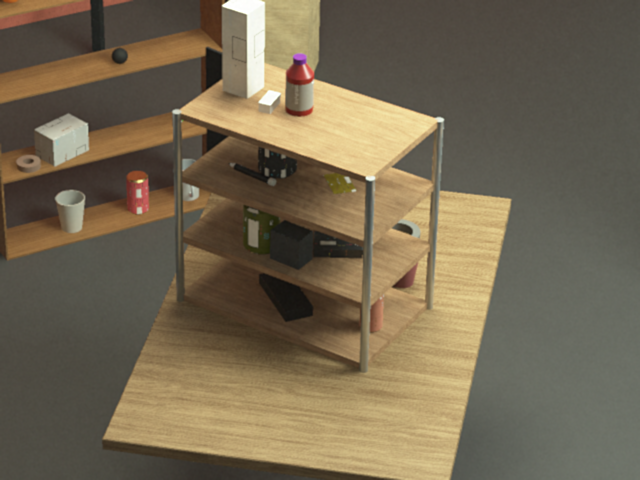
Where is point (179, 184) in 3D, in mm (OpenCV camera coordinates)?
(-320, -126, 4955)

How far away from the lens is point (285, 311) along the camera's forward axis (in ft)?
16.500

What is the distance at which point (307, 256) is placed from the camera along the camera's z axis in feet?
16.215

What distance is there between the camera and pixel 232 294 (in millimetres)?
5133

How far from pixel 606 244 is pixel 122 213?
1484mm

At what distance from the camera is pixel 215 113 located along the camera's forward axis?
191.25 inches

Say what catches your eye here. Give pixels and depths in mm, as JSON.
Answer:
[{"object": "block", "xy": [269, 102], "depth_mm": 4856}]

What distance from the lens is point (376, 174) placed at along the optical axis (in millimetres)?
4661

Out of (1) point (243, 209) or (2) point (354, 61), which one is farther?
(2) point (354, 61)

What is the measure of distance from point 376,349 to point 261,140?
0.569m

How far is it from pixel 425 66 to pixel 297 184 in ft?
8.782

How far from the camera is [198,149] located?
7.033 m

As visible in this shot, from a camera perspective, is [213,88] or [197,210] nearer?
[213,88]

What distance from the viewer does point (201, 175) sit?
4.950 meters

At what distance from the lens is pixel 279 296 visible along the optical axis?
5.080m

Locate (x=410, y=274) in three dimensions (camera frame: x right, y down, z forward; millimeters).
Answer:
(215, 82, 5173)

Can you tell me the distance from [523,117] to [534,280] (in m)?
0.963

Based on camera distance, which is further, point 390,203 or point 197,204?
point 197,204
